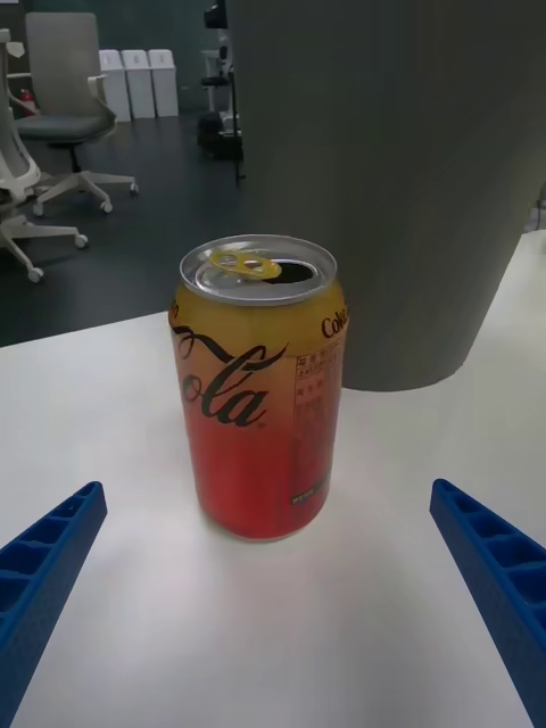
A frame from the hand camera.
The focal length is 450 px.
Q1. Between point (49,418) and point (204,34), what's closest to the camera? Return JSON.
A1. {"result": "point (49,418)"}

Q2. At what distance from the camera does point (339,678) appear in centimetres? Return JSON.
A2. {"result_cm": 16}

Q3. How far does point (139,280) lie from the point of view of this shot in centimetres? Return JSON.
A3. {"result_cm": 196}

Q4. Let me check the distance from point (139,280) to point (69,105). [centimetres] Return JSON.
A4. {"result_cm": 140}

